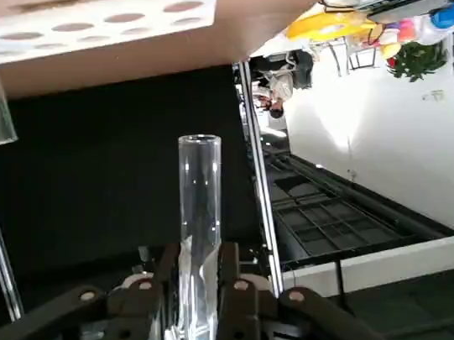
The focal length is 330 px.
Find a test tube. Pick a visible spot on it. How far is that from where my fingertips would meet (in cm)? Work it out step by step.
Where the fingertips would meet: pixel (203, 259), depth ≈ 15.6 cm
Test tube: pixel (199, 151), depth ≈ 13.3 cm
Forward = object depth - fingertip depth = 13.3 - 15.6 = -2.3 cm
Right of the fingertips ≈ 0.0 cm
Down from the fingertips ≈ -5.2 cm
Total distance = √(forward² + right² + down²) = √((-2.3)² + 0.0² + (-5.2)²) = 5.7 cm
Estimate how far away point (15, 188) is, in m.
1.346
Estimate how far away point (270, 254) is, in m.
1.480
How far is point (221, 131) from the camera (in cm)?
142.0
